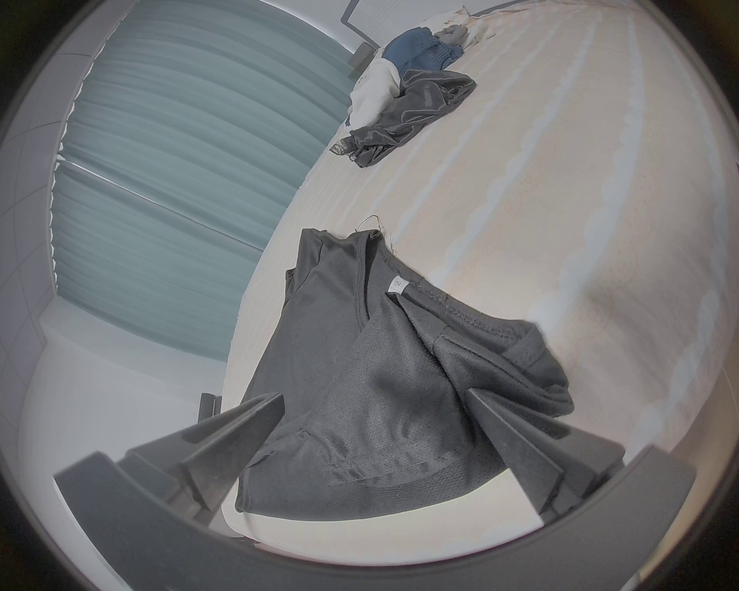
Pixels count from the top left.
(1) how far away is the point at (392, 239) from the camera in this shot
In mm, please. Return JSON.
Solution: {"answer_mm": 199}
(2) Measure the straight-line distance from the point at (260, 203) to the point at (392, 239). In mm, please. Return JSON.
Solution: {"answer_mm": 1563}
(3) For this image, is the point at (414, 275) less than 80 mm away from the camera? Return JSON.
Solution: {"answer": false}
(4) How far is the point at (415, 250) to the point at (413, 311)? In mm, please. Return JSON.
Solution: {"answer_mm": 64}
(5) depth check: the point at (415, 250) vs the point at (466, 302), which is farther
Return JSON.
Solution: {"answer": "point at (415, 250)"}
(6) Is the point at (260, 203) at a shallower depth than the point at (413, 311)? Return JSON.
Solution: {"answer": false}
